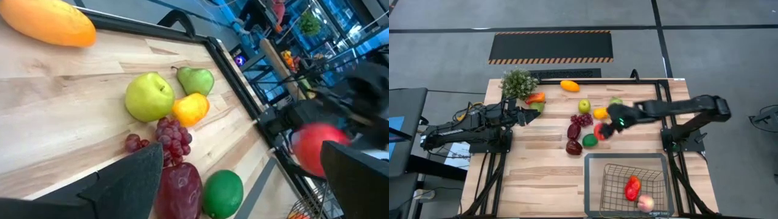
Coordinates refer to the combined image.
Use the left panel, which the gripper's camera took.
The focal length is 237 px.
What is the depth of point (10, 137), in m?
0.234
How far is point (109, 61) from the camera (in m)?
0.401
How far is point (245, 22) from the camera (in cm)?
413.6
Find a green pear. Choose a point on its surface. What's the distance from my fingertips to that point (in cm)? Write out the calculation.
Where the fingertips would meet: at (242, 152), depth ~ 11.0 cm
Green pear: at (196, 81), depth ~ 51.6 cm
Forward = object depth - fingertip depth = 51.6 - 11.0 = 40.6 cm
Right of the fingertips ~ -6.2 cm
Down from the fingertips ~ -8.4 cm
Straight-line distance = sqrt(forward**2 + right**2 + down**2) = sqrt(40.6**2 + (-6.2)**2 + (-8.4)**2) = 41.9 cm
